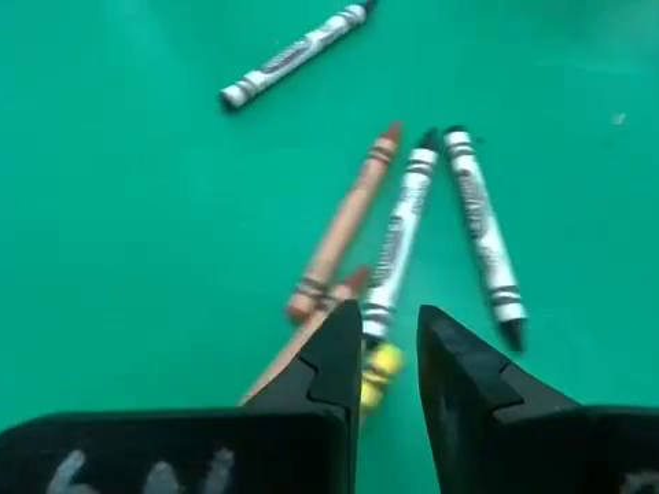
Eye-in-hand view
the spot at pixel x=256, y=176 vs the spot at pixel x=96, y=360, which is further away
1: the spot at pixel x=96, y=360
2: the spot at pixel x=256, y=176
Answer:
2
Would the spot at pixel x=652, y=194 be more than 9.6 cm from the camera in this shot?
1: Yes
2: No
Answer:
1
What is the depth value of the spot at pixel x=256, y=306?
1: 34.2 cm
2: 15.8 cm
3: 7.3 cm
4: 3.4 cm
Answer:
2
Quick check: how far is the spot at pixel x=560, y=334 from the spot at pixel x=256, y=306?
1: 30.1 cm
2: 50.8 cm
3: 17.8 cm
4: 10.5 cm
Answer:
4
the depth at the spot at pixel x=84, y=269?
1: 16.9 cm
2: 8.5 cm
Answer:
1
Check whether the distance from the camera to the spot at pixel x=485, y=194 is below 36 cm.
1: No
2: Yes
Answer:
2
